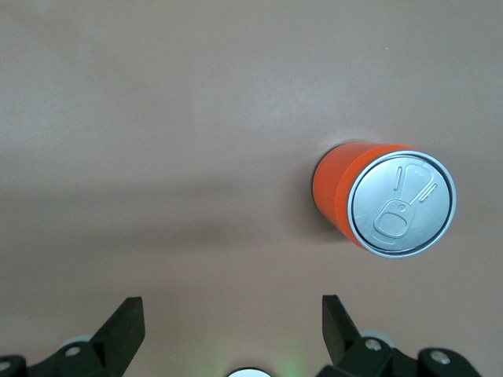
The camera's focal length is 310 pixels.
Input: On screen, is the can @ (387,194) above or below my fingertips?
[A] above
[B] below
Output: A
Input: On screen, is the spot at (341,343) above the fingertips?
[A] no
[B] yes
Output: A
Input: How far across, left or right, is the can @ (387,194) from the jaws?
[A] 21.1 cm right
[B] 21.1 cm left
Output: A
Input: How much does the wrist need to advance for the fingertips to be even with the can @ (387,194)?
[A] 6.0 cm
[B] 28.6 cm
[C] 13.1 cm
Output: B
